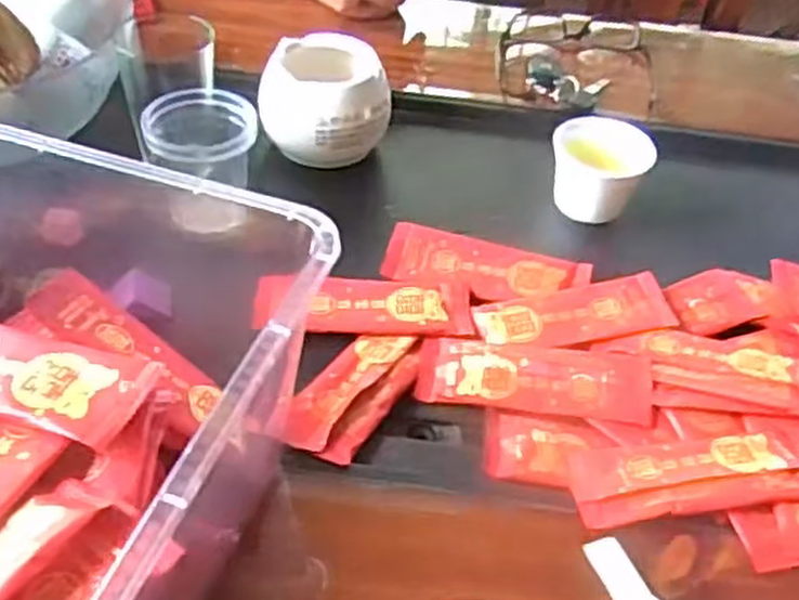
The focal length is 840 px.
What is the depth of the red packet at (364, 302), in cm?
53.7
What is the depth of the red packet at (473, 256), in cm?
56.9
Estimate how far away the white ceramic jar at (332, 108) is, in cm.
65.5
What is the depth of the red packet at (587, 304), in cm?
53.6
